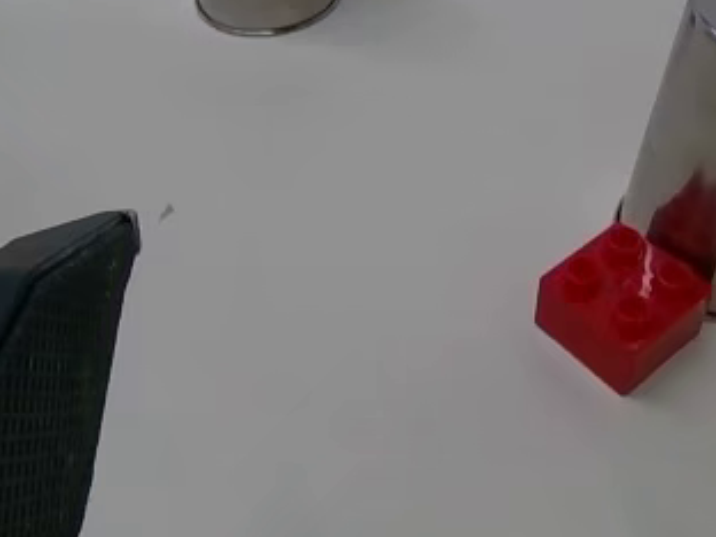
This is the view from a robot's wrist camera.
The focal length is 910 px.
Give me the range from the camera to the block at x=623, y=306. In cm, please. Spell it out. Twenty-one centimetres
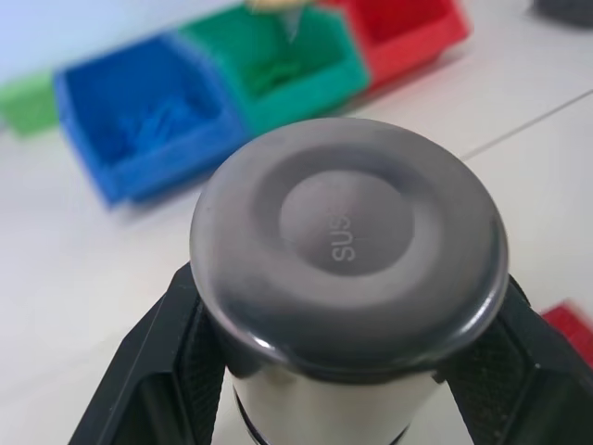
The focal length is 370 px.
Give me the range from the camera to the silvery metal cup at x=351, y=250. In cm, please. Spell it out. Six centimetres
